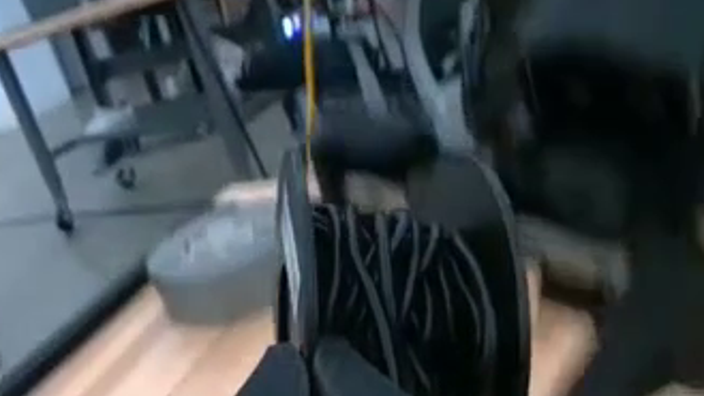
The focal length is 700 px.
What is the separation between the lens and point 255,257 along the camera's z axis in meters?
0.59

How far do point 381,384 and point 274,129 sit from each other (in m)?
3.35

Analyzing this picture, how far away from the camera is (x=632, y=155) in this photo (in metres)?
0.21

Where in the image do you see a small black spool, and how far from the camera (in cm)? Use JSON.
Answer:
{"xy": [409, 315], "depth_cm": 13.1}

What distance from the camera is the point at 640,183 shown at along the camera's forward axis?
0.691 ft

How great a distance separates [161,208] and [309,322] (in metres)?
3.18

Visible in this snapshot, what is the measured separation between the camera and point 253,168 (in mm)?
2941

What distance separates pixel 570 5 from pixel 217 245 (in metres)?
0.48

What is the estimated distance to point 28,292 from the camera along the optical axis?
2642mm

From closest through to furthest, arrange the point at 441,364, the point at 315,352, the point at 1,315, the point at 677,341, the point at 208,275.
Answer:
the point at 315,352 → the point at 441,364 → the point at 677,341 → the point at 208,275 → the point at 1,315

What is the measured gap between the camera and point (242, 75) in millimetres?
2862

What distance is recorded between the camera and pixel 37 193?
3.90 m

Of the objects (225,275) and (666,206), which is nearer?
(666,206)

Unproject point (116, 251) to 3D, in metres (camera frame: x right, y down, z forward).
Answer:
(-0.992, 0.223, 2.817)

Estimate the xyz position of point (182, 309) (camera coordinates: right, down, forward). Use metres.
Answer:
(-0.149, 0.098, 0.595)

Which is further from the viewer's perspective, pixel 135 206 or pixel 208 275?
pixel 135 206

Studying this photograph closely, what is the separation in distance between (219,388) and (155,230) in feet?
8.43

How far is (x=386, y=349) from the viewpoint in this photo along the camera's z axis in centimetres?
12.6
